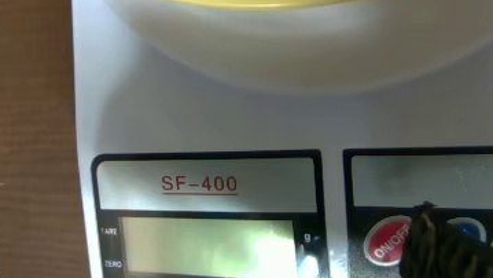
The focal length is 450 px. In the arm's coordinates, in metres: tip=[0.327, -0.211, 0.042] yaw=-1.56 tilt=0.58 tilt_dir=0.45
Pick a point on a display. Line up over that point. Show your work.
Display: at (242, 249)
Where the gripper would land: (222, 214)
Gap right in the picture ≈ 0.006 m
Gap up in the picture ≈ -0.010 m
Picture right, in the arm's axes = (cos(yaw), sin(yaw)) = (cos(-1.56), sin(-1.56)) = (0.011, -1.000)
Picture up, in the arm's axes = (-sin(yaw), cos(yaw)) = (1.000, 0.011)
Move = gap right · picture right + gap up · picture up = 0.006 · (0.011, -1.000) + (-0.010) · (1.000, 0.011) = (-0.010, -0.006) m
Goal = tip + move = (0.327, -0.211) + (-0.010, -0.006) = (0.317, -0.217) m
Distance to move = √((-0.010)² + (-0.006)²) = 0.012 m
Lined up to begin with (within 0.02 m)? 0.012 < 0.02, so yes
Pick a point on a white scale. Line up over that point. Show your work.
White scale: at (251, 189)
Where the gripper would land: (222, 214)
Gap right in the picture ≈ 0.009 m
Gap up in the picture ≈ 0.007 m
Picture right, in the arm's axes = (cos(yaw), sin(yaw)) = (cos(-1.56), sin(-1.56)) = (0.011, -1.000)
Picture up, in the arm's axes = (-sin(yaw), cos(yaw)) = (1.000, 0.011)
Move = gap right · picture right + gap up · picture up = 0.009 · (0.011, -1.000) + 0.007 · (1.000, 0.011) = (0.007, -0.009) m
Goal = tip + move = (0.327, -0.211) + (0.007, -0.009) = (0.334, -0.220) m
Distance to move = √(0.007² + (-0.009)²) = 0.011 m
Lined up to begin with (within 0.02 m)? 0.011 < 0.02, so yes
